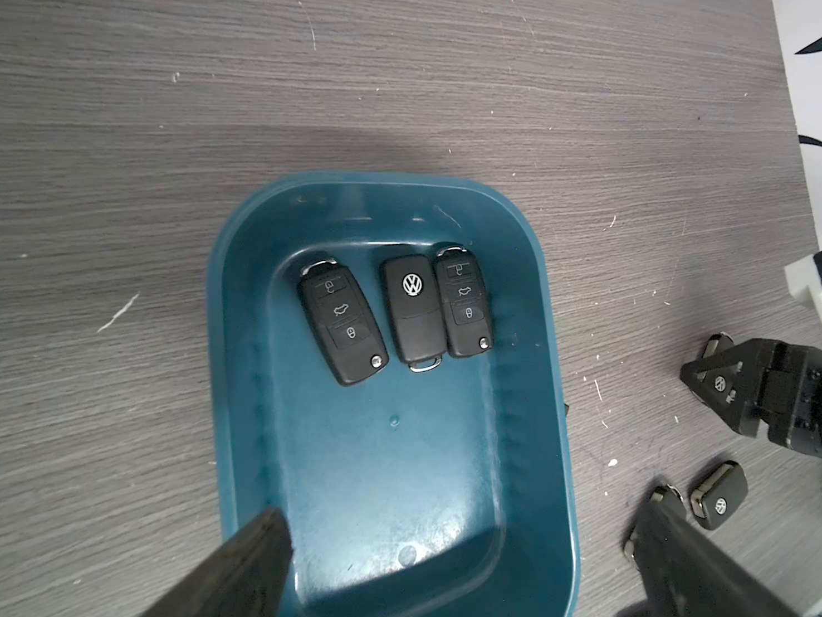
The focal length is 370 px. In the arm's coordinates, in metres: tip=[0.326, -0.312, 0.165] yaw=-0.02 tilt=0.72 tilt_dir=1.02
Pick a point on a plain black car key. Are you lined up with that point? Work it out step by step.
Plain black car key: at (406, 271)
Where the gripper would land if lowered straight down: (360, 441)
Gap right in the image: about 0.021 m
Gap up in the image: about 0.095 m
Image right, in the arm's axes = (cos(yaw), sin(yaw)) = (cos(-0.02), sin(-0.02)) = (1.000, -0.020)
Image up, in the arm's axes = (-sin(yaw), cos(yaw)) = (0.020, 1.000)
Move = gap right * image right + gap up * image up = 0.021 * (1.000, -0.020) + 0.095 * (0.020, 1.000) = (0.023, 0.095) m
Target = tip + move = (0.326, -0.312) + (0.023, 0.095) = (0.349, -0.217) m
Length of the move = sqrt(0.023^2 + 0.095^2) = 0.098 m
Lined up (within 0.02 m)? 0.098 >= 0.02, so no
